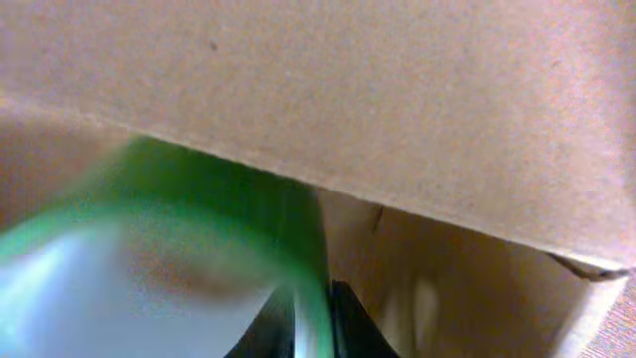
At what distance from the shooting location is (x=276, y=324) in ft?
0.22

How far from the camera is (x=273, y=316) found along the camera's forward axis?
0.231ft

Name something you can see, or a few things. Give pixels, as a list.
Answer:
- green tape roll (179, 189)

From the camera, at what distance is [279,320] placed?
0.07 metres

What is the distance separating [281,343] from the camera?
0.06 meters

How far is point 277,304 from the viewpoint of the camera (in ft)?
0.25

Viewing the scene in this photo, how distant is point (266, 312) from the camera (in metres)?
0.07
